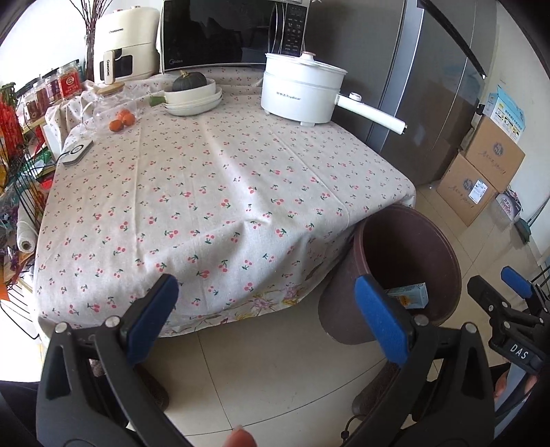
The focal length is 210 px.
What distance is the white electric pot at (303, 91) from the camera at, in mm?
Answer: 449
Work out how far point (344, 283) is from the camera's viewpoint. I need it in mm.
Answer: 363
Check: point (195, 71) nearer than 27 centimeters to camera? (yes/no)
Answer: No
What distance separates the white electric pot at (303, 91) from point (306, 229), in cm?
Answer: 37.3
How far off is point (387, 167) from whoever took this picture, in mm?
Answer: 430
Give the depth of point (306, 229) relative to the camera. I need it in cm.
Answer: 26.4
